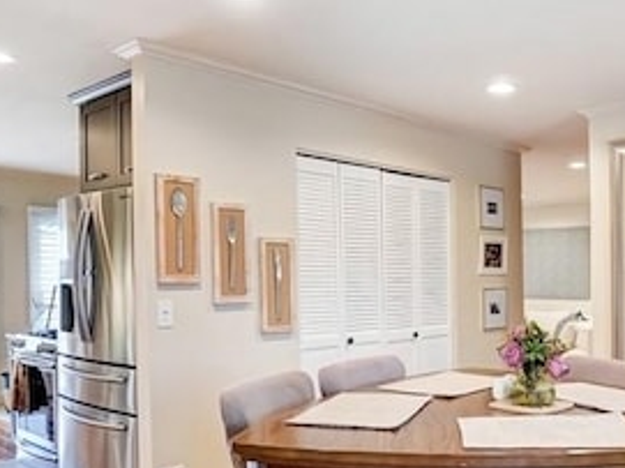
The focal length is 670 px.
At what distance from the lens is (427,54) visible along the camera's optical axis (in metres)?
3.14

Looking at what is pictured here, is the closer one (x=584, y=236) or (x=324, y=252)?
(x=324, y=252)

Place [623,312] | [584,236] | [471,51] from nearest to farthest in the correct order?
[471,51] < [623,312] < [584,236]

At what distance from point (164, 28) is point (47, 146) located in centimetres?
339

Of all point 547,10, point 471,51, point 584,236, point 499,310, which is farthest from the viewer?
point 584,236

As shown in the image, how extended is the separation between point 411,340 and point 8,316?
4622mm

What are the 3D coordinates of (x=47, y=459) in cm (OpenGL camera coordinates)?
(-170, -153, -487)

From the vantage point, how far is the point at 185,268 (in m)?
3.36

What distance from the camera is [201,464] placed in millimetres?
3398

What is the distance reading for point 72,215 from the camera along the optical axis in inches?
154

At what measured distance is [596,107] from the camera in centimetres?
383

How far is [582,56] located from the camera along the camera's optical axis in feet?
9.90

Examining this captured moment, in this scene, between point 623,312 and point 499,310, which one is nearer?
point 623,312

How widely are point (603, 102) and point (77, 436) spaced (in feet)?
11.4

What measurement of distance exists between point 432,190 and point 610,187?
1248 mm

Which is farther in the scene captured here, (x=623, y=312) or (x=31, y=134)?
(x=31, y=134)

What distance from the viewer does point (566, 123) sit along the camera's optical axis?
14.2 ft

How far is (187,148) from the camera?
3442mm

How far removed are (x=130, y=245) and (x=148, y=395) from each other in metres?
0.72

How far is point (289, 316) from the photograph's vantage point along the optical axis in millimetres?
3682

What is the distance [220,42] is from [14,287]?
16.6 ft

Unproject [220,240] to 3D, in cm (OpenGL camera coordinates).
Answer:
(-42, -4, -348)

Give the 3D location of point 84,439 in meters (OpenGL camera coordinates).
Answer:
(-1.14, -1.09, -3.78)
